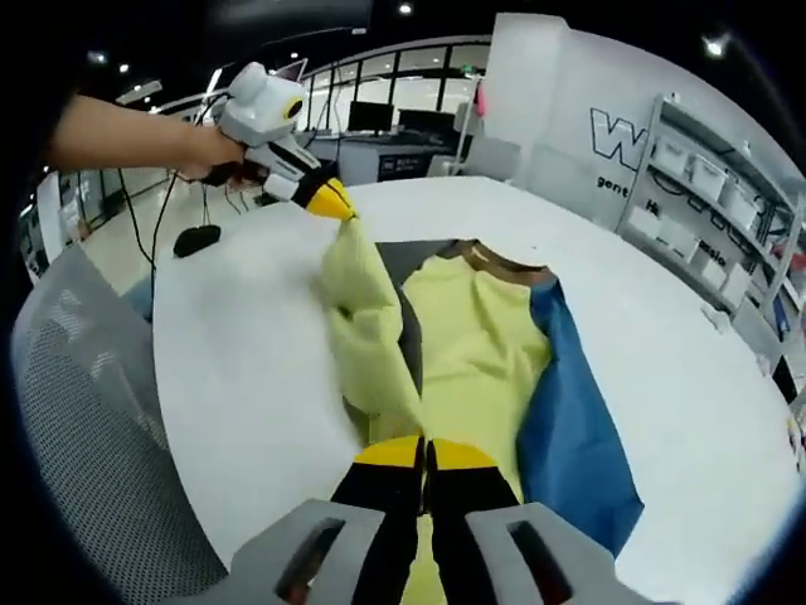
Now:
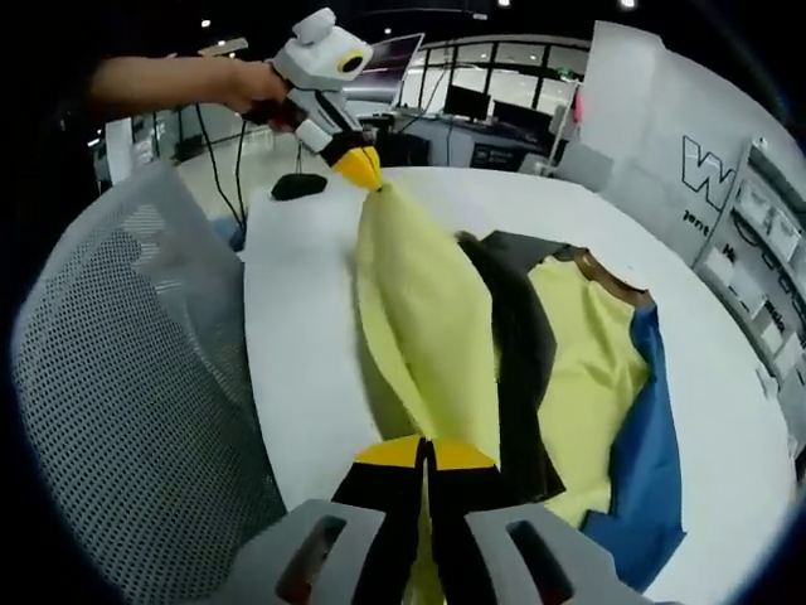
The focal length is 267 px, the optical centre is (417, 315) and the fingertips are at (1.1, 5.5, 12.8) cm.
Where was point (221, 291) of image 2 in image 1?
[138, 361]
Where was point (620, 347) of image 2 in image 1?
[512, 333]
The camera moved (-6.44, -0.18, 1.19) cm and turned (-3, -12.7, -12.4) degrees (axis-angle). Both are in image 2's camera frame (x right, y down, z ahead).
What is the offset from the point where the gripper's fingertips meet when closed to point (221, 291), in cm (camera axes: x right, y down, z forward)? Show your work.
Same point in image 1: (138, 361)
Lens distortion: too large to triangulate
Depth ≈ 19.8 cm
Right of the camera ≈ -18.3 cm
Down from the camera ≈ -2.2 cm
Offset = (right, down, depth) - fingertips = (-18.3, -2.2, 19.8) - (1.1, 5.5, 12.8) = (-19.4, -7.7, 7.0) cm
Between the fingers? no
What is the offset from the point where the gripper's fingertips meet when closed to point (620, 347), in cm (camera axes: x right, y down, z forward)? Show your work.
Same point in image 1: (512, 333)
Lens distortion: too large to triangulate
Depth ≈ 22.1 cm
Right of the camera ≈ 21.4 cm
Down from the camera ≈ 3.4 cm
Offset = (right, down, depth) - fingertips = (21.4, 3.4, 22.1) - (1.1, 5.5, 12.8) = (20.3, -2.1, 9.3) cm
Between the fingers? no
